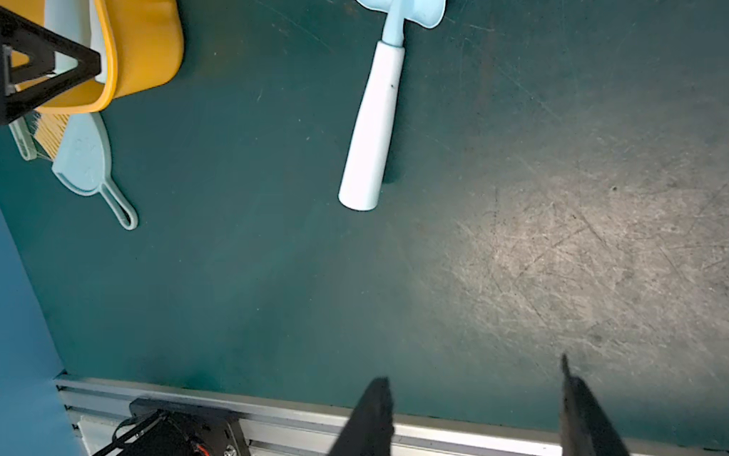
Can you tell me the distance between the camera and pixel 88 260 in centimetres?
64.9

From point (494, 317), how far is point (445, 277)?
0.133ft

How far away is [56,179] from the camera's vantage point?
0.628 m

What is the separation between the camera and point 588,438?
0.080 m

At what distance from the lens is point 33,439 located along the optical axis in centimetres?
82.1

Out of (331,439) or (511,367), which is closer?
(511,367)

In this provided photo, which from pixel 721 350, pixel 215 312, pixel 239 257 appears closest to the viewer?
pixel 721 350

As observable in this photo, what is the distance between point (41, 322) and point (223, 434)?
0.389m

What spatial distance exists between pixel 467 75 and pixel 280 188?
188 millimetres

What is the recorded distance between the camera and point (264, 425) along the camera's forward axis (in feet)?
1.738

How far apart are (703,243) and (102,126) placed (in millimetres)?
534

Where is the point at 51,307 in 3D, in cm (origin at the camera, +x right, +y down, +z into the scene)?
(-39.6, 8.6, 75.9)

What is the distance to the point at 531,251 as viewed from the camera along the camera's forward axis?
0.283 m

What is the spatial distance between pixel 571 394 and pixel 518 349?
235mm

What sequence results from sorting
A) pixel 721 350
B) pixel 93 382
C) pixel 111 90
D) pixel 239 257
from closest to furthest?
pixel 721 350 < pixel 111 90 < pixel 239 257 < pixel 93 382

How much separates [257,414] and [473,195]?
338 millimetres

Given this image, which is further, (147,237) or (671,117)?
(147,237)

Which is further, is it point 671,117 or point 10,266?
point 10,266

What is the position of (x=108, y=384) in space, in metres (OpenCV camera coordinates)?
(-0.307, 0.174, 0.726)

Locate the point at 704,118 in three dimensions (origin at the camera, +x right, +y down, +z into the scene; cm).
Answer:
(16.3, -4.7, 19.8)

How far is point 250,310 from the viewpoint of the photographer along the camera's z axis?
0.483m

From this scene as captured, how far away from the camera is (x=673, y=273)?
0.769 feet

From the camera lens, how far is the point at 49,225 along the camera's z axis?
0.679 m
